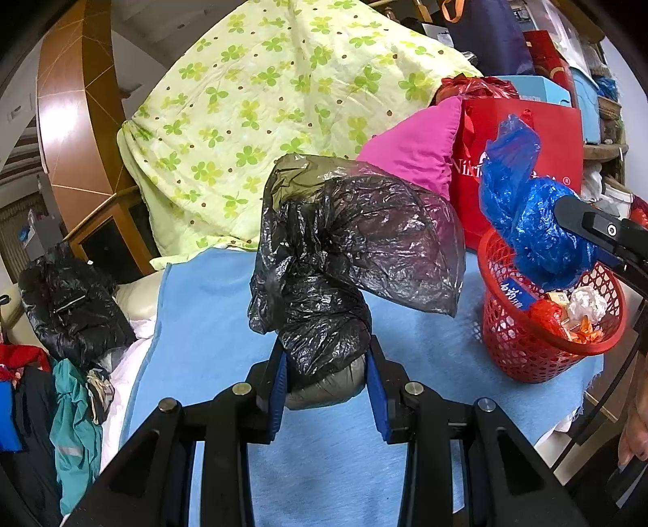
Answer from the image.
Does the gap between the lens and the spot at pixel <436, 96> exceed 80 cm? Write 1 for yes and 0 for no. 0
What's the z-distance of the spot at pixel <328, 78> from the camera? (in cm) 69.6 cm
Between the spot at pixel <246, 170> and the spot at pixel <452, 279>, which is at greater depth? the spot at pixel <246, 170>
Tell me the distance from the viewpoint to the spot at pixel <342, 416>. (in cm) 29.4 cm
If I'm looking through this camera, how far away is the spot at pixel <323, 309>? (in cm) 10.2 cm
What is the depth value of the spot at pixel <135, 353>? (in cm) 55.2 cm
